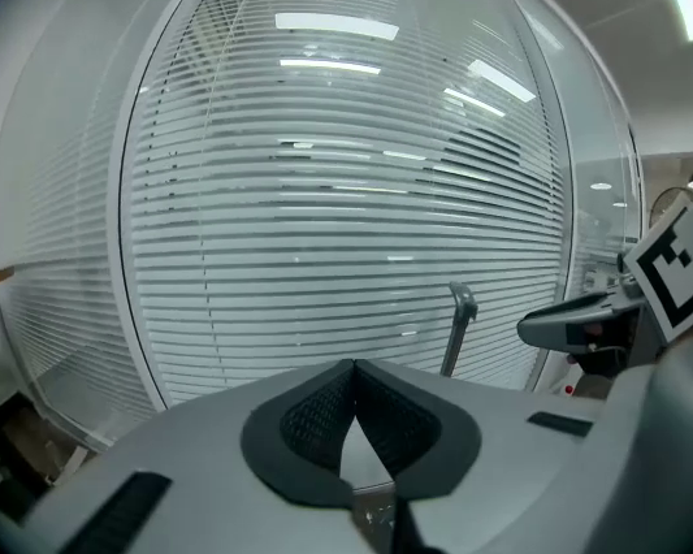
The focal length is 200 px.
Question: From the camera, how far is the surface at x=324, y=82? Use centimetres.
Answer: Depth: 22.5 centimeters.

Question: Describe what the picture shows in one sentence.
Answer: A wide-angle view past dark gripper fingers shows a large glass partition with horizontal slats behind it, reflected ceiling lights, and a black-and-white marker card on the right.

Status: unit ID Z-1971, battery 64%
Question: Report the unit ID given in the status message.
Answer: Z-1971

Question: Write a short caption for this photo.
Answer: Robot gripper facing a glass partition

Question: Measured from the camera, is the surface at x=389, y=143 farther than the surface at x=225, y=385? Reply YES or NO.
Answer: NO

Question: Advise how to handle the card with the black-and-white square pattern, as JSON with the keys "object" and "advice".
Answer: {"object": "patterned marker card", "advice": "Hold it by the edges and avoid bending it or covering the printed pattern."}

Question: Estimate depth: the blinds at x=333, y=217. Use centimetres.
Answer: 28.1 centimeters or so.

